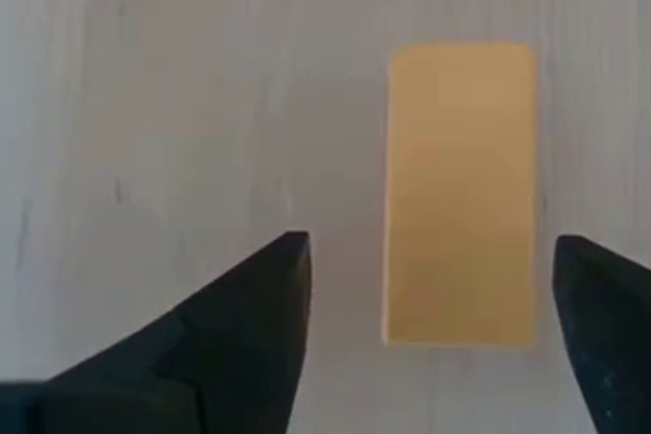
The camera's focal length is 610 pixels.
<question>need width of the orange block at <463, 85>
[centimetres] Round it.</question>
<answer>3</answer>
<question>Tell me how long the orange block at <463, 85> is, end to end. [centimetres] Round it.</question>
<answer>6</answer>
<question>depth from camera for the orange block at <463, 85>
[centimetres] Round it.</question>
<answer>12</answer>
